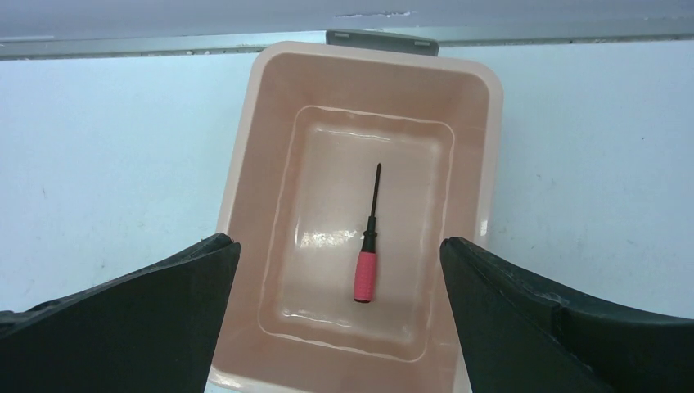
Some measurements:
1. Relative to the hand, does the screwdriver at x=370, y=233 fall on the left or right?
Right
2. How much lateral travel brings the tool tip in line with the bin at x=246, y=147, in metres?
0.080 metres to the left
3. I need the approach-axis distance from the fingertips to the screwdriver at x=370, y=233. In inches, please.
5.9 inches
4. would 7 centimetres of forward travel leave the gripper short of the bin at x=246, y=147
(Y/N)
Y
